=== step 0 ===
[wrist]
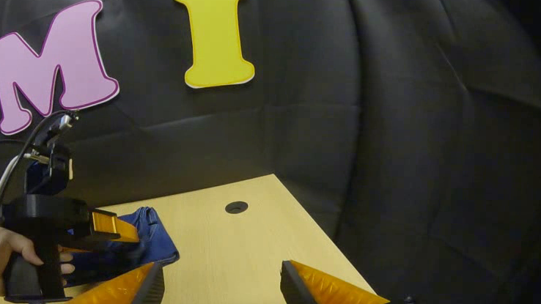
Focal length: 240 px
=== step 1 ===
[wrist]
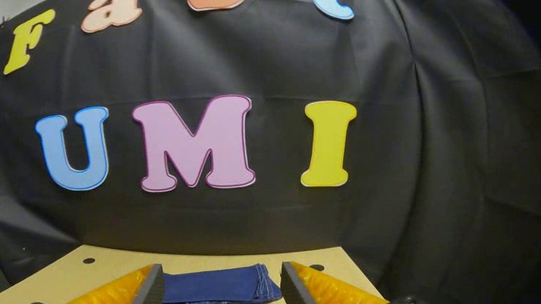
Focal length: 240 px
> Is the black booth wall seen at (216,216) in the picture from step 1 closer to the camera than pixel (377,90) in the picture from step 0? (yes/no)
no
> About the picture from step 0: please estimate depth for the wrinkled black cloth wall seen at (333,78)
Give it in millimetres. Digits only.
586
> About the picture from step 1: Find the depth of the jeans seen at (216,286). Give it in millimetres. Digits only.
561
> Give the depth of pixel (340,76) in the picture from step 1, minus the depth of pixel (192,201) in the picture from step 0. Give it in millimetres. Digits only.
167
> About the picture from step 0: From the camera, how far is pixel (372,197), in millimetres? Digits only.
593
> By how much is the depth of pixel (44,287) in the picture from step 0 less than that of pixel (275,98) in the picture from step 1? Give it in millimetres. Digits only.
600
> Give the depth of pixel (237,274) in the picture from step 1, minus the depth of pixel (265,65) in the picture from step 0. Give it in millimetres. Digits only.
83
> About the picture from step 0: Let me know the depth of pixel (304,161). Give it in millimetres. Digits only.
669
